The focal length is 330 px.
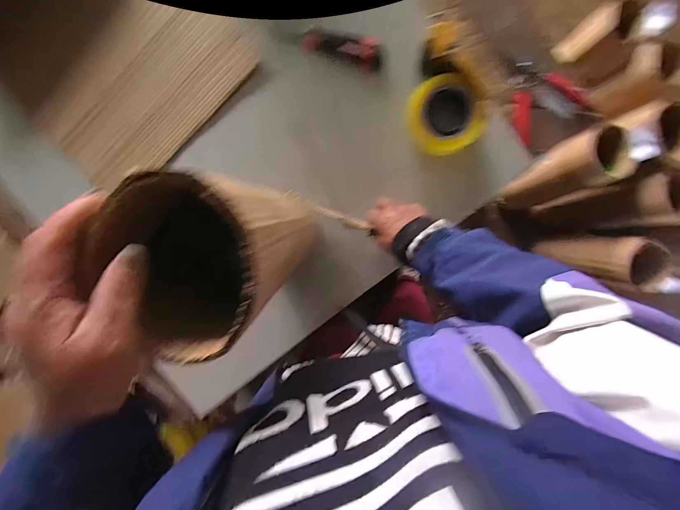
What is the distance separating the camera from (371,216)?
55.1 cm

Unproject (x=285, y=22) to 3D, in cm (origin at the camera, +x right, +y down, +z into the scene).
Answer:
(-9.1, -39.1, 54.8)

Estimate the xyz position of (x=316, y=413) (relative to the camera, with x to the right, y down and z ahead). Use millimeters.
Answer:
(-17, 115, 235)

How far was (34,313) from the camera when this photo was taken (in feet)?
0.57

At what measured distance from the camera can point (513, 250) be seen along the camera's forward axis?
0.36m

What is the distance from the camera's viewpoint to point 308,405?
244 mm

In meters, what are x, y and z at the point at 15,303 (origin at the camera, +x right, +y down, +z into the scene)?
(-0.170, 0.025, 0.171)

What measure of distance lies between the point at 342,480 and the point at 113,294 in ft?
0.56

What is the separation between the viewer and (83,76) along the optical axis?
640 millimetres

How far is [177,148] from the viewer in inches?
23.82

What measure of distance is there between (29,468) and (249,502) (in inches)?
5.04

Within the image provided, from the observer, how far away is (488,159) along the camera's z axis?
0.61m

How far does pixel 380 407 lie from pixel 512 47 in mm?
627

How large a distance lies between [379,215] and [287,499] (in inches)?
16.49

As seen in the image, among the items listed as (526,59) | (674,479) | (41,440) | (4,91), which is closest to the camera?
(674,479)

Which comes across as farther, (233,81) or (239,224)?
(233,81)

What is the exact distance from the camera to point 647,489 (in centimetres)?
11.9

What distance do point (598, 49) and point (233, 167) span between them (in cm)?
101.3

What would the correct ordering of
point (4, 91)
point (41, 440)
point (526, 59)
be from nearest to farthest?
point (41, 440)
point (526, 59)
point (4, 91)

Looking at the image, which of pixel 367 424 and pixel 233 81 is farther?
pixel 233 81

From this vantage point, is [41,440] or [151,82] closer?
[41,440]

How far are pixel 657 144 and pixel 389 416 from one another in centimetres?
97.3

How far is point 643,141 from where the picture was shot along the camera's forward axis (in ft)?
2.59
